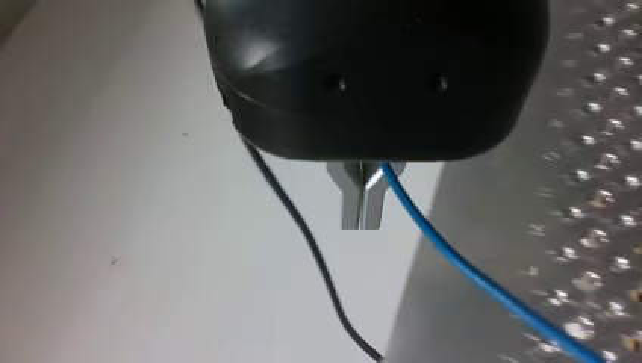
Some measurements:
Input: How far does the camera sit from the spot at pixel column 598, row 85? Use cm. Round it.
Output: around 24 centimeters
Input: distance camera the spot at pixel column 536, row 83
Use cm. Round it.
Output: around 25 centimeters
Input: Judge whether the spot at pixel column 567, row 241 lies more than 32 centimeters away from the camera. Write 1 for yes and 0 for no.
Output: 0
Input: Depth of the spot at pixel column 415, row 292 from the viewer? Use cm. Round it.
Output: around 21 centimeters
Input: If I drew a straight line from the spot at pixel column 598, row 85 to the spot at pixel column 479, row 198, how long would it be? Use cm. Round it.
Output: around 9 centimeters
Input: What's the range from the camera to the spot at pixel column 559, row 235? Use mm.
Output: around 207 millimeters
